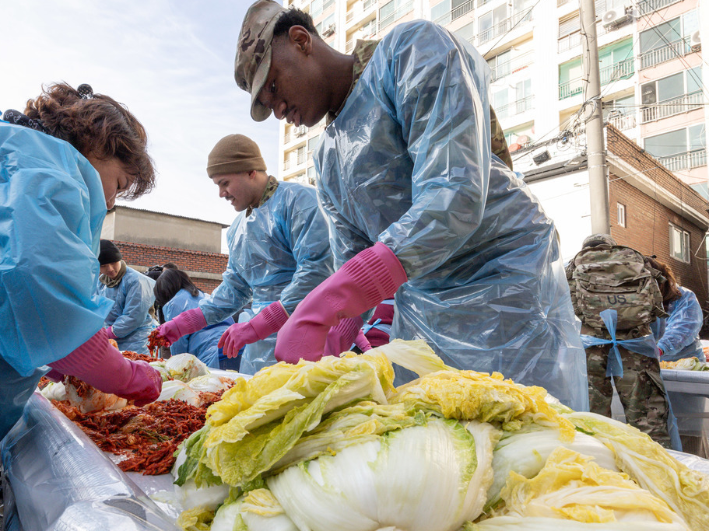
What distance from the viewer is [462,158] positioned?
1860mm

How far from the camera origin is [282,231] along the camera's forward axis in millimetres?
4417

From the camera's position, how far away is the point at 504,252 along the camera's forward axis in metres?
2.16

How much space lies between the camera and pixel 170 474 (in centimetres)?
147

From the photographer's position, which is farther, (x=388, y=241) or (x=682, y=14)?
(x=682, y=14)

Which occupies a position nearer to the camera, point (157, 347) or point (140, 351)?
point (157, 347)

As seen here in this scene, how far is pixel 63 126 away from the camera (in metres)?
1.93

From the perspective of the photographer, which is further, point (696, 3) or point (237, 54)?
point (696, 3)

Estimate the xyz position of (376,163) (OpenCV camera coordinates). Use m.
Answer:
(0.09, -0.45, 2.26)

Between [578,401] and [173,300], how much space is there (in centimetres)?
600

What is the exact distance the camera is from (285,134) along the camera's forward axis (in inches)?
1695

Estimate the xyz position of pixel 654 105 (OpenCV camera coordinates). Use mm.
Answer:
(10435, -5582, 19059)

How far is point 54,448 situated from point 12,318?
20.0 inches

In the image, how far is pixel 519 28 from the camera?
2736 cm

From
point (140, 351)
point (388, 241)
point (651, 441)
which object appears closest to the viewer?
point (651, 441)

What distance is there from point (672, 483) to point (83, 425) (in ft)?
6.72

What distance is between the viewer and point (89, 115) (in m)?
1.97

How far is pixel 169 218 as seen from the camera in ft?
67.0

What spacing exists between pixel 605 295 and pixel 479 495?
5326 millimetres

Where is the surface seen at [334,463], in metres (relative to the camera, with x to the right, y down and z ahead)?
(-0.04, 0.34, 0.81)

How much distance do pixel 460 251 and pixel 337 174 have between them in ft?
2.31

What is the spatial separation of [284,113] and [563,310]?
1.61m

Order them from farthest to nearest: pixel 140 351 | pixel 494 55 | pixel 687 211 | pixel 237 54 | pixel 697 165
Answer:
pixel 494 55
pixel 697 165
pixel 687 211
pixel 140 351
pixel 237 54
